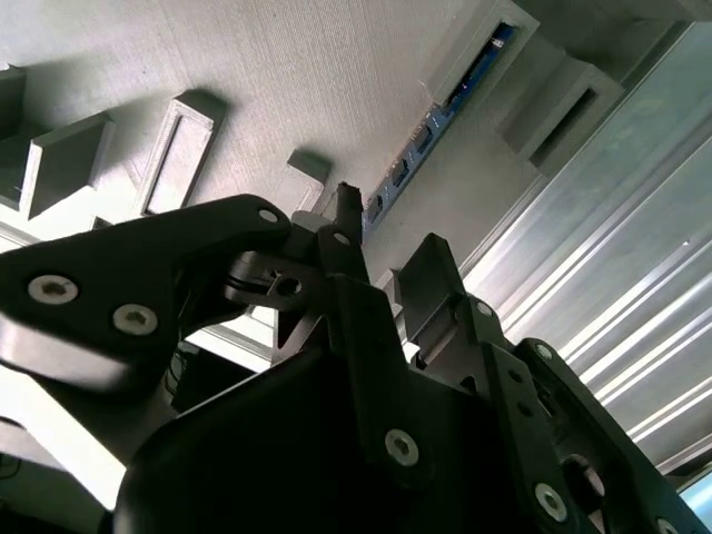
The spot at pixel column 539, row 482 — depth, in centimetres? Digits only. Answer: 7.1
whats closer to the camera the spot at pixel column 377, row 164 or the slant at pixel column 445, row 110 Answer: slant at pixel column 445, row 110
The spot at pixel column 229, row 292 — depth, in centimetres? Digits only. Answer: 10.4
